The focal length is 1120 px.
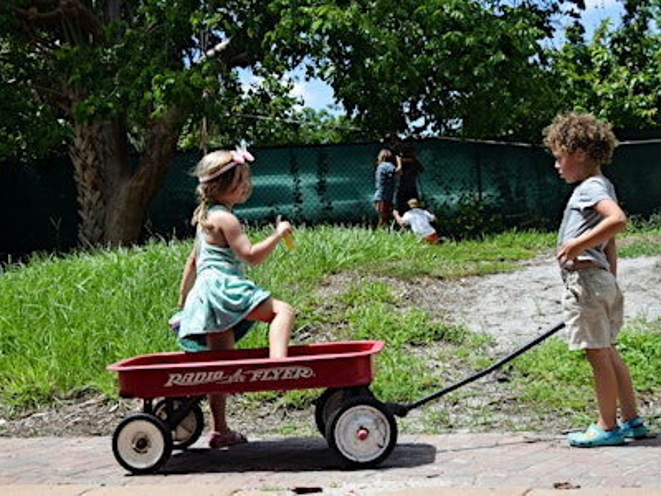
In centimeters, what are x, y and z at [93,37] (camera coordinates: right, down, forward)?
(-353, -314, 1688)

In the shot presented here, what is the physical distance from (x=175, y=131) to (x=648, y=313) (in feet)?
31.1

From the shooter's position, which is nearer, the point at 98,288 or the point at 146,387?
the point at 146,387

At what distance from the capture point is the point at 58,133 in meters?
15.3

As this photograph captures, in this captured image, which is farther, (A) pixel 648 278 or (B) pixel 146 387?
(A) pixel 648 278

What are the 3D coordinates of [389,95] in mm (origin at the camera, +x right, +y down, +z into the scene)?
(805, -2097, 15387)

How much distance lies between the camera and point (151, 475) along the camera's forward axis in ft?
17.7

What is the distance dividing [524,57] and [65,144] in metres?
7.99

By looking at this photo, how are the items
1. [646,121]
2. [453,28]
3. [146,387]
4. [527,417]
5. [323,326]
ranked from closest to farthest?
[146,387], [527,417], [323,326], [453,28], [646,121]

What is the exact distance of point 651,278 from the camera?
29.5 feet

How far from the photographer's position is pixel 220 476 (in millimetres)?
5245

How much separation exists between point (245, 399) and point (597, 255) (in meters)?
2.68

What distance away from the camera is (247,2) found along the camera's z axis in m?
15.6

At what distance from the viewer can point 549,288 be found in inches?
361

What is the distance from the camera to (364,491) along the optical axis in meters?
4.71

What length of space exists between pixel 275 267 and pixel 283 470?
433cm

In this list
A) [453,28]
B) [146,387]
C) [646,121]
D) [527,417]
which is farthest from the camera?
[646,121]

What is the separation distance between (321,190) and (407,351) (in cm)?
978

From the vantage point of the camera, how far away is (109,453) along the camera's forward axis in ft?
20.2

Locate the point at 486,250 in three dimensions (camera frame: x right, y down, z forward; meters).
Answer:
(1.71, 0.03, 12.24)

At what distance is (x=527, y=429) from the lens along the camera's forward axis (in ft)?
20.1

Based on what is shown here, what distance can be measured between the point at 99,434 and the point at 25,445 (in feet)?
1.56

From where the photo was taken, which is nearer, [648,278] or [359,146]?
[648,278]
